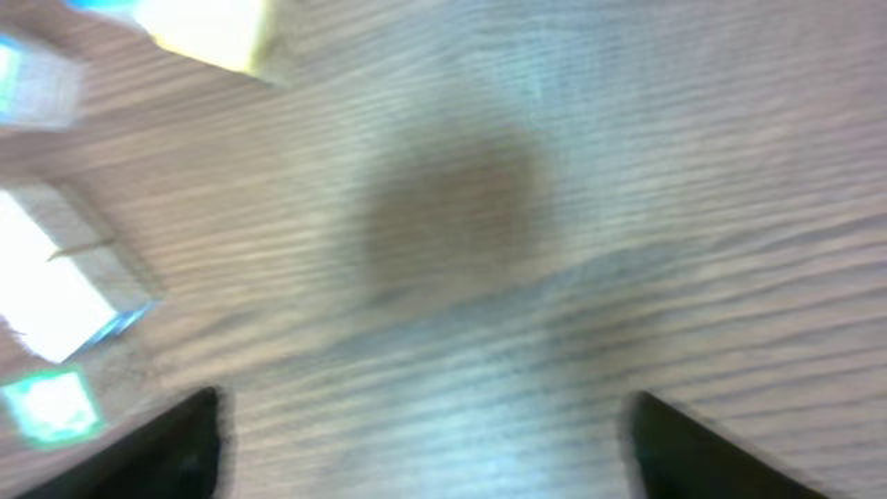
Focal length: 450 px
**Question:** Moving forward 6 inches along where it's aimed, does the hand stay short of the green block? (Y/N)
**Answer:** N

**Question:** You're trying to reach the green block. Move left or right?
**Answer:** left

